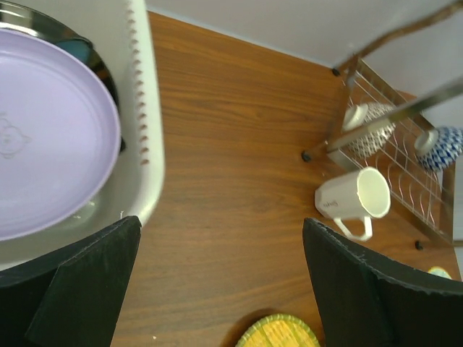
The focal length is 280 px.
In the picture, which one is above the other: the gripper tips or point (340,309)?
The gripper tips
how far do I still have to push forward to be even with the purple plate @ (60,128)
14.0cm
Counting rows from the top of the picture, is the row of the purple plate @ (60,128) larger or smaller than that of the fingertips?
Smaller
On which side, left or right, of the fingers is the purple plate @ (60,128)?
Left
